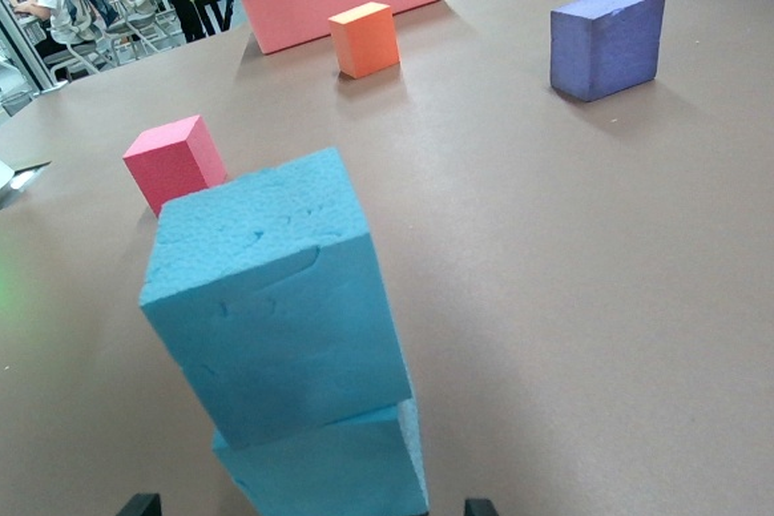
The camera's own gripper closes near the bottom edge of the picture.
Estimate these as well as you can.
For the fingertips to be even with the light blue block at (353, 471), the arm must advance 1.7 centimetres.
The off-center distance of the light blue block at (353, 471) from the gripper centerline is 1.1 centimetres right.
